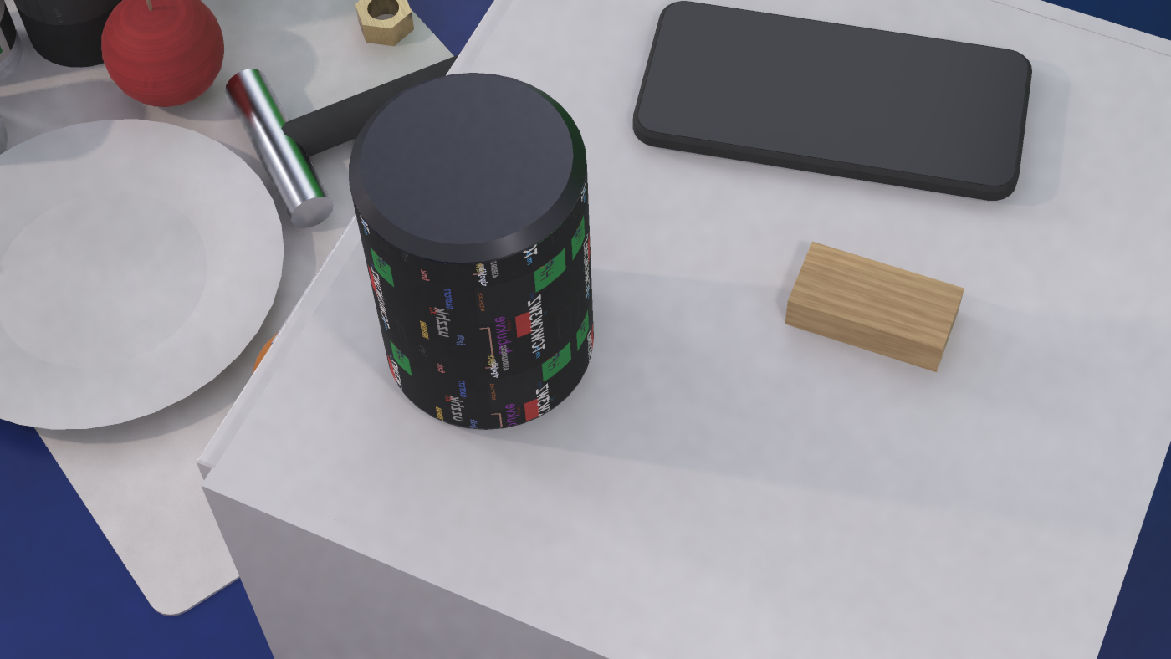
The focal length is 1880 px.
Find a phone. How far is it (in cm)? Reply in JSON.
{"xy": [836, 99], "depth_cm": 71.8}
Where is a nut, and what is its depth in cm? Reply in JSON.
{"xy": [386, 28], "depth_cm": 118.0}
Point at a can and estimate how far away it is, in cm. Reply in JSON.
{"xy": [478, 247], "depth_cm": 56.2}
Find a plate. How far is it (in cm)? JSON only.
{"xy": [126, 270], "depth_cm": 110.2}
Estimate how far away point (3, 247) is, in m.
1.11
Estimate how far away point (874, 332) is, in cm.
65.6
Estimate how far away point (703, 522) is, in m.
0.63
